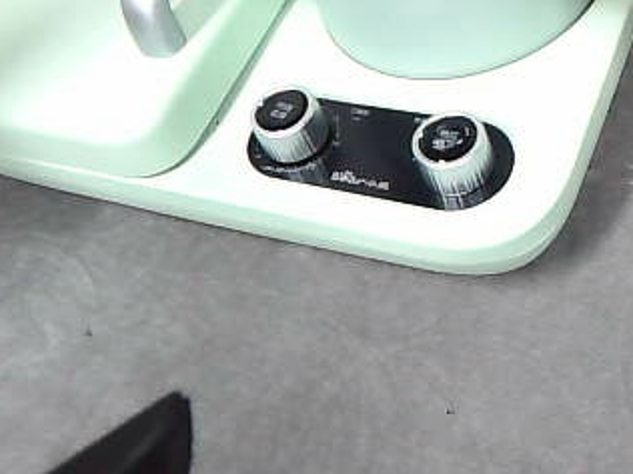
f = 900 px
How far away does the surface at (345, 439) sit from the point where this was shot in cm? Answer in JSON. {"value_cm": 40.4}
Which lies at a shorter distance from the camera: the surface at (607, 165) or the surface at (21, 311)? Answer in JSON. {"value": "surface at (607, 165)"}
Please report the distance between the lens and the surface at (25, 287). Report lengths in cm. Answer in JSON. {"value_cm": 52.2}
Which one's further back, the surface at (279, 191) or the surface at (59, 13)? Answer in JSON. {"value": "surface at (59, 13)"}
How far back from the lens is the surface at (413, 131) in cm? Answer in JSON. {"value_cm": 41.6}
